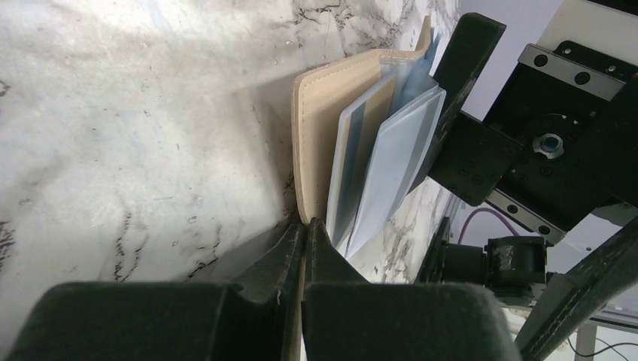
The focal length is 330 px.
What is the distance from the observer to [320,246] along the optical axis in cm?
10.5

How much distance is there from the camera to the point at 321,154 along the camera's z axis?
0.13 meters

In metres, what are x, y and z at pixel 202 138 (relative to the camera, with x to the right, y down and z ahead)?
(-0.038, -0.015, 0.102)

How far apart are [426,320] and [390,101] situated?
0.441ft

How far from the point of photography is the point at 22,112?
63mm

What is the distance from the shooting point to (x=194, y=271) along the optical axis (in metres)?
0.10

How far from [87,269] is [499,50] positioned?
721 mm

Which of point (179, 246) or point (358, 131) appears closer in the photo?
point (179, 246)

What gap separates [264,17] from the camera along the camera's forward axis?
0.12m

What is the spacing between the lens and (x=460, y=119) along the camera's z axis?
19.4 cm

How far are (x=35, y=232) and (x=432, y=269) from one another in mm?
453

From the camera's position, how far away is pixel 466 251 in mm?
484

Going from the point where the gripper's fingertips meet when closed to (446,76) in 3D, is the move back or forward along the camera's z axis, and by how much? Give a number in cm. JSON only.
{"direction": "forward", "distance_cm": 2.0}

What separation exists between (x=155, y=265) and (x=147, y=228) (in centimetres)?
1.1

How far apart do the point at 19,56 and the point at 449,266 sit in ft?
1.65

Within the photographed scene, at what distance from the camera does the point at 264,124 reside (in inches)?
5.05

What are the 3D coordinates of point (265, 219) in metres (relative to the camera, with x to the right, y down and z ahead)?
(-0.023, 0.014, 0.133)

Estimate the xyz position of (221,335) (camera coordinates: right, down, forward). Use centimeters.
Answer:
(-1.0, 1.5, 3.3)

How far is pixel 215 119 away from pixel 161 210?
0.111ft

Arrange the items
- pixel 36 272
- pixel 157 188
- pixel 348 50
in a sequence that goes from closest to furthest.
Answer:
pixel 36 272
pixel 157 188
pixel 348 50

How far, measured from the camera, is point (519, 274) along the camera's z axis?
415mm

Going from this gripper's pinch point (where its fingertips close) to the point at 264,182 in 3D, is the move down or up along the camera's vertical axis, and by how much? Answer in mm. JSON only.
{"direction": "up", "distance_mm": 20}

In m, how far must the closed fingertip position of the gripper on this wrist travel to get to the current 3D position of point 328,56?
0.09

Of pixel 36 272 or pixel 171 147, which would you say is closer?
pixel 36 272

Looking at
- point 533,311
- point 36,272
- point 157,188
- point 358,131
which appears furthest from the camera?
point 533,311

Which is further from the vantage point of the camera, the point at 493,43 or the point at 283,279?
the point at 493,43

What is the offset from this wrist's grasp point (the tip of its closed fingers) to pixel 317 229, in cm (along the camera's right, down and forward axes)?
(0.5, -0.2, -2.4)
